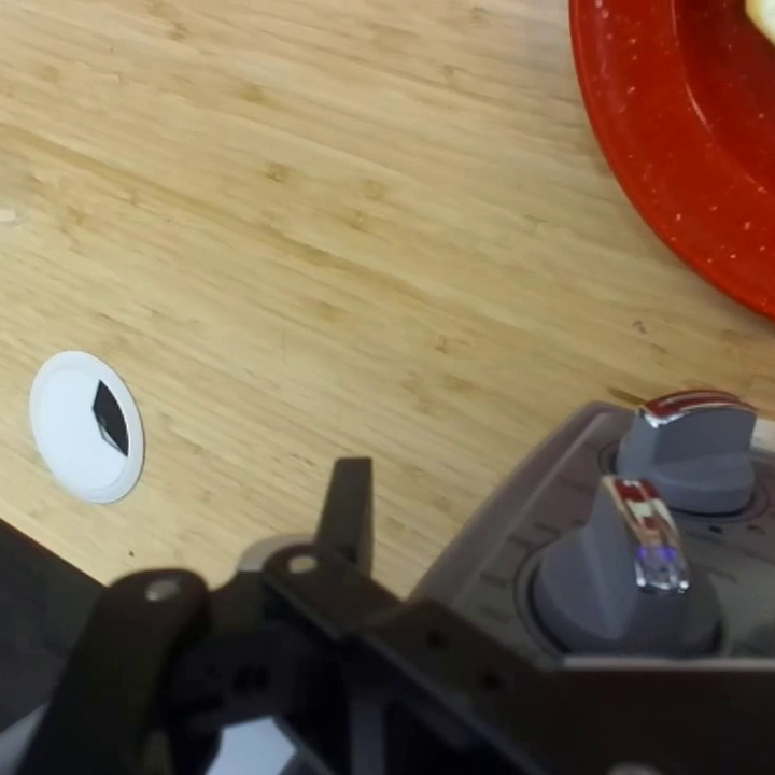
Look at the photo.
### depth of the grey knob seen at (687, 442)
I need it in inches. Round it.
approx. 8 inches

